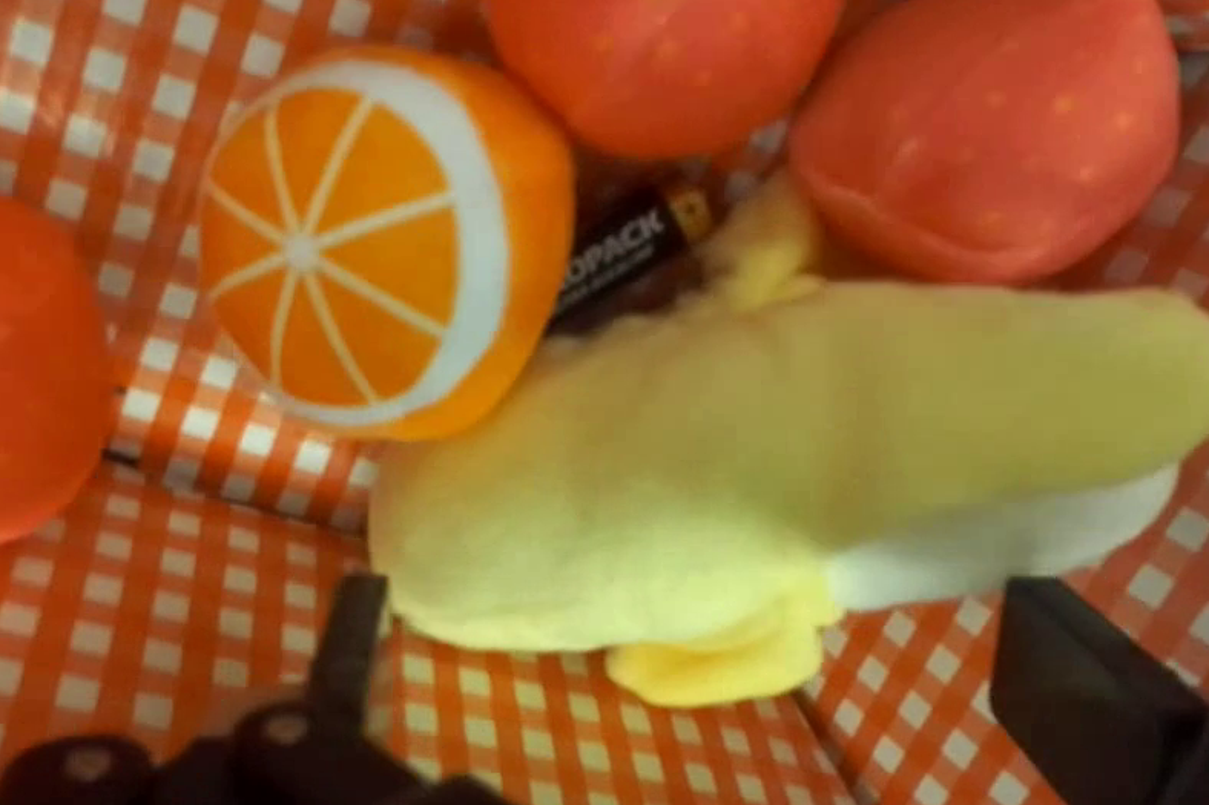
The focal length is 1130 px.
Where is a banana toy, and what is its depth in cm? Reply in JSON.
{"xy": [622, 480], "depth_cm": 16.2}
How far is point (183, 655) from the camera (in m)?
0.179
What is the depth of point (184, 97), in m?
0.175
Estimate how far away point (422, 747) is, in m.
0.178
